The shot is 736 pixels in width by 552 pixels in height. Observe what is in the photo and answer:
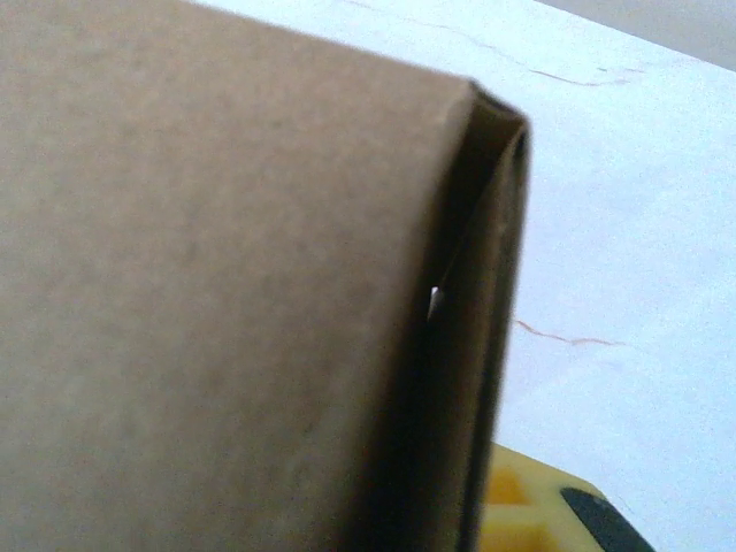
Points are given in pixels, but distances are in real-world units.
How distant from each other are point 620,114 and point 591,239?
0.094 meters

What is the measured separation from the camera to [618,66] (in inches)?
11.23

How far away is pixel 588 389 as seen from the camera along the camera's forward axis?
19.5 centimetres

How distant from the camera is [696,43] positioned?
0.301 m

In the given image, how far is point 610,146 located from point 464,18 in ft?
0.437

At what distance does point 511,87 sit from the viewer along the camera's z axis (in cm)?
27.5

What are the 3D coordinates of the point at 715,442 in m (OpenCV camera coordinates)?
(0.146, 0.069, 0.186)

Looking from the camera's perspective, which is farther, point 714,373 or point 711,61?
point 711,61

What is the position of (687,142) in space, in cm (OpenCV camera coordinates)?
(18.5, -7.7, 25.8)

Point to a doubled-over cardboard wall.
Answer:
[208,289]

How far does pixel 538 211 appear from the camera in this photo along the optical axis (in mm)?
236

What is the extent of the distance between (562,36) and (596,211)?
139mm

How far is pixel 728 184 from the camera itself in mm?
245

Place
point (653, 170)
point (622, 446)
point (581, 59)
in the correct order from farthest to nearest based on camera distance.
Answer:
point (581, 59)
point (653, 170)
point (622, 446)

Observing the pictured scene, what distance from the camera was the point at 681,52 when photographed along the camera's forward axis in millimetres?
300

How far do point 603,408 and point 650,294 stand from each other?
64 mm

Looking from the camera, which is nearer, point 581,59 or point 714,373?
point 714,373

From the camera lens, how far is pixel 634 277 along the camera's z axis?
21.9 centimetres
